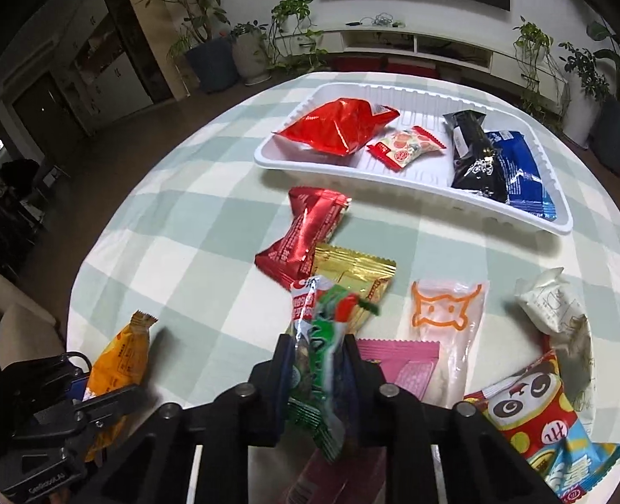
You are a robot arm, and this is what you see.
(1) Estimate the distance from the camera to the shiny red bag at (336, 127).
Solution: From the lens, the shiny red bag at (336, 127) is about 0.197 metres away.
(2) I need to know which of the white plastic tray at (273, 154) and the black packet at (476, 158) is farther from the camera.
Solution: Of the white plastic tray at (273, 154) and the black packet at (476, 158), the one with the larger depth is the white plastic tray.
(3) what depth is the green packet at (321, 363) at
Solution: The z-distance from the camera to the green packet at (321, 363) is 0.101 metres.
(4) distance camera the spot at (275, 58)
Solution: From the viewpoint of this photo, the spot at (275, 58) is 1.587 metres away.
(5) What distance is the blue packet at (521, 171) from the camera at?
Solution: Relative to the camera, the blue packet at (521, 171) sits at a depth of 0.155 metres.
